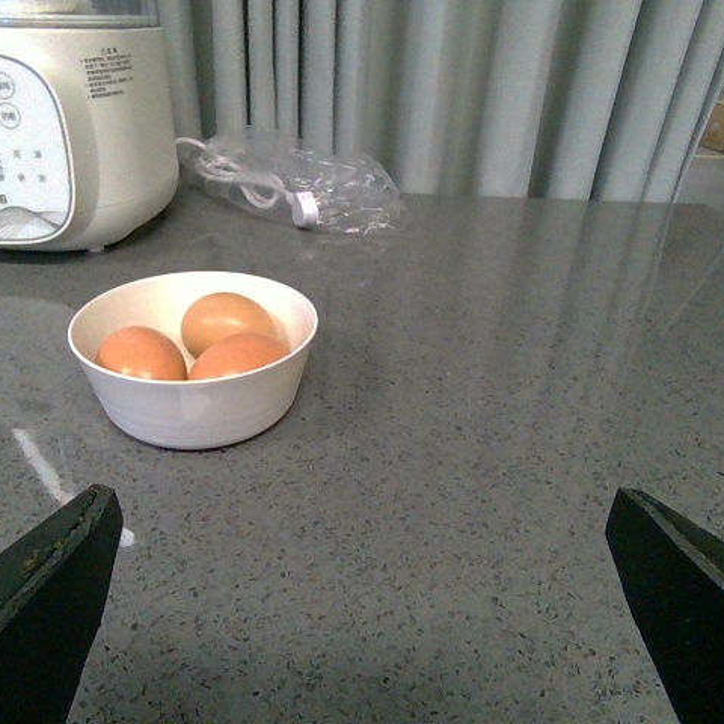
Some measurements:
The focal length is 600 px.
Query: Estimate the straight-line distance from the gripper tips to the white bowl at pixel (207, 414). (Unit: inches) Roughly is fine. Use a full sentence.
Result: The white bowl at pixel (207, 414) is located 7in from the end effector's fingertips.
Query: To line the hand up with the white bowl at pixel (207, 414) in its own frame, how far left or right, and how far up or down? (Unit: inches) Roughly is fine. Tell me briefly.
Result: Shift 2in to the left and 3in down.
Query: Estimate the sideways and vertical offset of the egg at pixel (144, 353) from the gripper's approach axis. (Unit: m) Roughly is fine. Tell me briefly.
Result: It's 0.08m to the left and 0.06m down.
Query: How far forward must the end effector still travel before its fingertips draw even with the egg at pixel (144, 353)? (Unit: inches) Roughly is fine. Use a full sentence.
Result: Measured along the approach axis, the fingertips are short of the egg at pixel (144, 353) by 7in.
